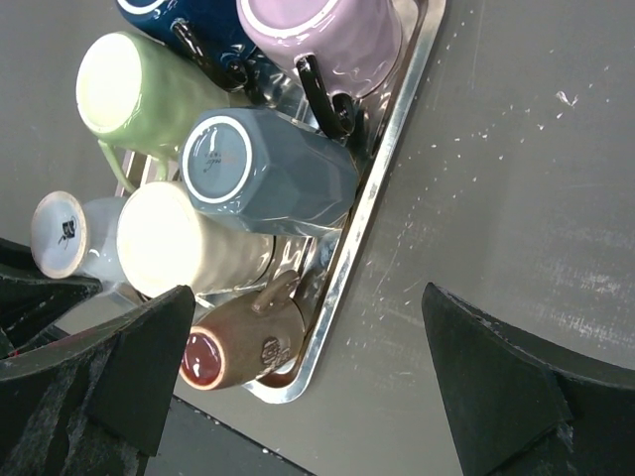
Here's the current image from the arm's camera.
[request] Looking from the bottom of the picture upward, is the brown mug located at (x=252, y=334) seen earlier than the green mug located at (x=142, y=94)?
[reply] yes
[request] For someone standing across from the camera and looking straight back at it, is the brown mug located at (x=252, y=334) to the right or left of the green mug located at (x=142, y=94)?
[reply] left
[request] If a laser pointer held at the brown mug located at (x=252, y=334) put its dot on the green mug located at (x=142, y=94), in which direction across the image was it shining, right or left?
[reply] left
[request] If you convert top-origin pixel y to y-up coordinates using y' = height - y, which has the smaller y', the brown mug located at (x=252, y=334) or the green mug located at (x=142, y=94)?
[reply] the brown mug
